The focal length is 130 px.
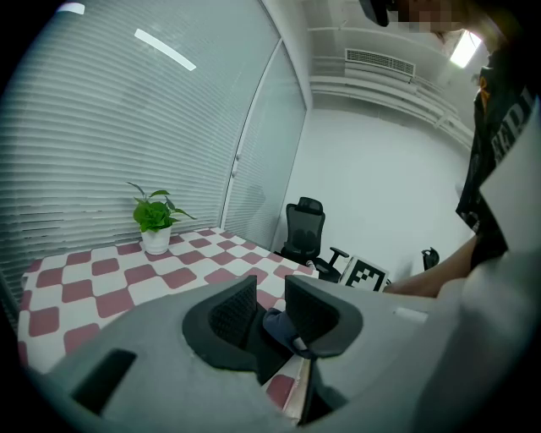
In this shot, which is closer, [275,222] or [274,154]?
[274,154]

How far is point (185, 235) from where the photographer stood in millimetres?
512

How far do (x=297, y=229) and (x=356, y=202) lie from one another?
937mm

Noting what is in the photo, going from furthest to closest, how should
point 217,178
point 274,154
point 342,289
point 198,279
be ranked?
point 274,154, point 217,178, point 198,279, point 342,289

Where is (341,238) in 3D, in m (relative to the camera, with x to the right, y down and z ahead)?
(0.983, 0.314, 1.603)

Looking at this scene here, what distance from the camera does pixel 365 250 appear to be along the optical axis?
151.1cm

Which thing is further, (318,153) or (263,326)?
(318,153)

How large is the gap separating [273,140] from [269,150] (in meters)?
0.119

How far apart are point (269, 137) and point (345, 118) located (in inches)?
60.85

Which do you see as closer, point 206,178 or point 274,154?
point 206,178

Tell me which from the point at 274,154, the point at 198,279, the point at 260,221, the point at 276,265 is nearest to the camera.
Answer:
the point at 198,279

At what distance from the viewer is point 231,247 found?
53.8 cm

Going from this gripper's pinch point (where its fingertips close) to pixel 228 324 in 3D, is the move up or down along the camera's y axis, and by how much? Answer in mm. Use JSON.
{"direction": "down", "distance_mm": 19}

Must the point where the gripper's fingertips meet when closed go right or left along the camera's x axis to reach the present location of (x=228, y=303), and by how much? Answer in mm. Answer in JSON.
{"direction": "left", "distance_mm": 34}

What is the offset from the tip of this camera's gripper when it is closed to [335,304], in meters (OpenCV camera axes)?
(0.029, -0.002, -0.050)

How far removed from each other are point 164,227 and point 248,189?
68.9 cm

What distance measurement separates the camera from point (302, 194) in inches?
67.84

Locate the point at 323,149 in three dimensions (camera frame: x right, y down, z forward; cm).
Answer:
(75.7, -94.4, 162.7)

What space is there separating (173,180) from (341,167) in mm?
1861

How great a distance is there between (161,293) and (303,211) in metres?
1.434

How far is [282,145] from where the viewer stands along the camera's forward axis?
124.4cm

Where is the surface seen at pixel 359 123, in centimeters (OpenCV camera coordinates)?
(137.8, -141.2, 147.6)

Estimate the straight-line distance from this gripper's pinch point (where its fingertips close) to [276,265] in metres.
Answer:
0.401

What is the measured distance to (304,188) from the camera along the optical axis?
1.711 m

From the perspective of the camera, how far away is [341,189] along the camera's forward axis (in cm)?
158.9

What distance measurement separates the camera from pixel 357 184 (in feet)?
5.017

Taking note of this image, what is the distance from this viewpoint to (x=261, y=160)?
3.255 feet
